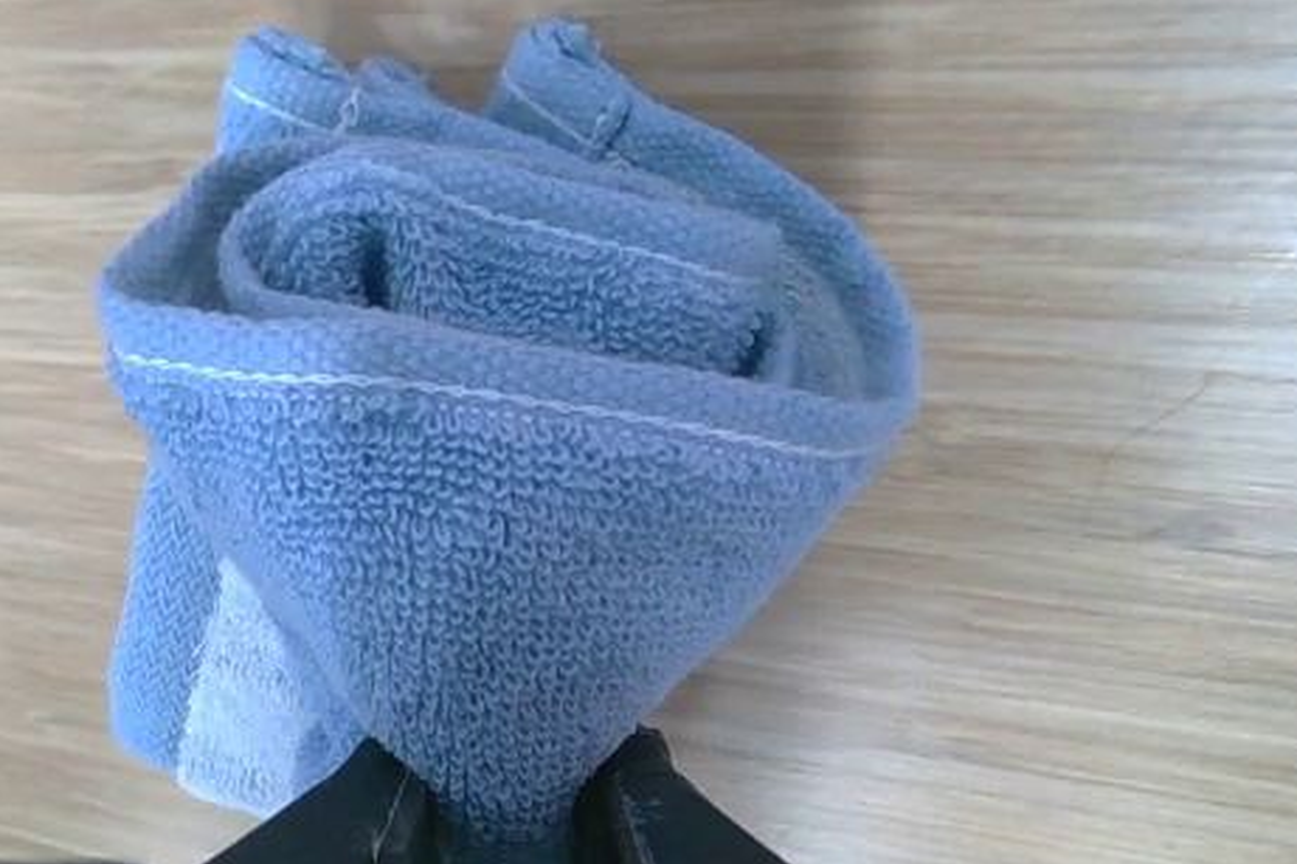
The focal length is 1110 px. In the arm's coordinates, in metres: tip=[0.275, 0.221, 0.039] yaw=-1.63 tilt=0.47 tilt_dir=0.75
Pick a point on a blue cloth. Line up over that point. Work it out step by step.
Blue cloth: pixel (507, 392)
Where the gripper would land: (576, 605)
Error right in the picture ~ 0.012 m (as if seen from straight overhead; perspective puts the point's pixel left of the landing spot)
Error up in the picture ~ 0.059 m
Picture right, in the arm's axes = (cos(yaw), sin(yaw)) = (cos(-1.63), sin(-1.63)) = (-0.059, -0.998)
Picture up, in the arm's axes = (-sin(yaw), cos(yaw)) = (0.998, -0.059)
Move = error right * picture right + error up * picture up = 0.012 * (-0.059, -0.998) + 0.059 * (0.998, -0.059) = (0.058, -0.015) m
New position = tip + move = (0.275, 0.221) + (0.058, -0.015) = (0.333, 0.206) m
Length of the move = sqrt(0.058**2 + (-0.015)**2) = 0.060 m
Already lined up (within 0.02 m)? 0.060 >= 0.02, so no
